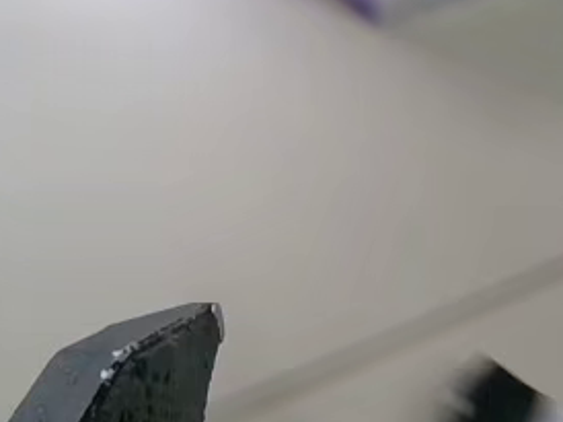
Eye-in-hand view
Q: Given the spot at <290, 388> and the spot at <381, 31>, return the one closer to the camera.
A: The spot at <290, 388>
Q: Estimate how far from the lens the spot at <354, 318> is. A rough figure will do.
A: 0.18 m
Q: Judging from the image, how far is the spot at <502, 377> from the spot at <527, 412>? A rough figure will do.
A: 0.01 m
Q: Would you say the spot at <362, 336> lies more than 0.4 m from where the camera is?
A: No
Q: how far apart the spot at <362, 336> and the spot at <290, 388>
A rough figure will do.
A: 0.02 m
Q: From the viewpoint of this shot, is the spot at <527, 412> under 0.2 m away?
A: Yes
